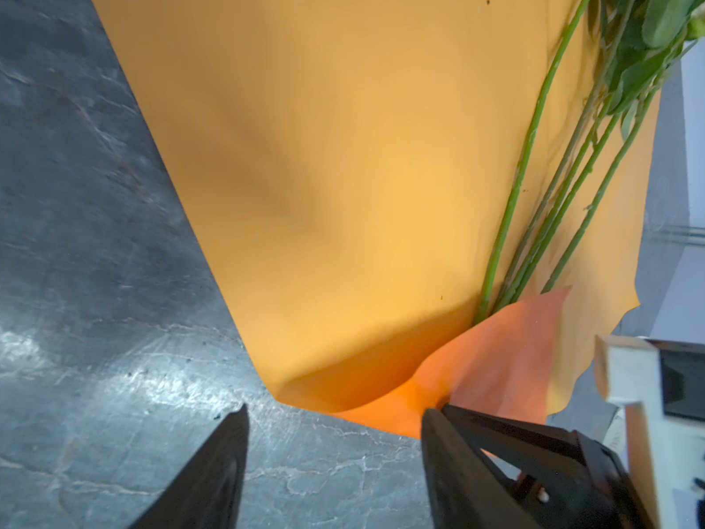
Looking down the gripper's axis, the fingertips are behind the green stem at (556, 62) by 20.3 centimetres.
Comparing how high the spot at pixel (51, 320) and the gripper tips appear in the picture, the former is higher.
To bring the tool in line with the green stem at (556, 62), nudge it right.
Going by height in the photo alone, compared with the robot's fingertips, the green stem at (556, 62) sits higher.
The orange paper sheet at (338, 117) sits 12.6 centimetres from the gripper's fingertips.
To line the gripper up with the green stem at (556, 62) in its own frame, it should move 17.9 centimetres to the right and 11.2 centimetres up.
